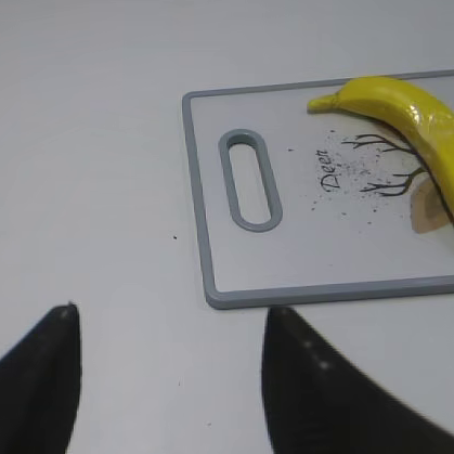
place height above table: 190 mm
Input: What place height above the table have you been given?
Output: 190 mm
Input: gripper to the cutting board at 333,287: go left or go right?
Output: right
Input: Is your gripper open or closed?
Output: Open
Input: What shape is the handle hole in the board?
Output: A long rounded slot
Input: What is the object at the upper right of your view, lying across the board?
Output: It is a yellow banana.
